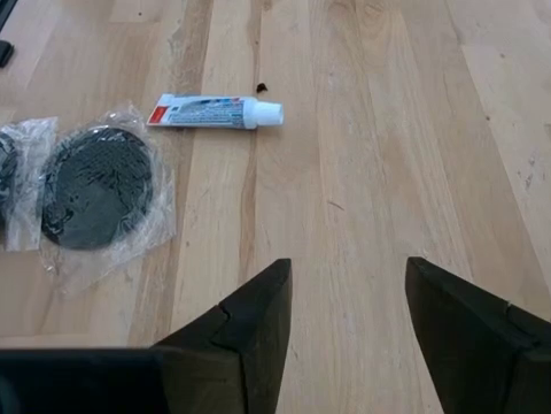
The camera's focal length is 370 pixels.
How far off is the white printed tube from the fingertips in each gripper direction? Answer in centimetres.
left: 6.6 centimeters, up: 2.6 centimeters and forward: 18.4 centimeters
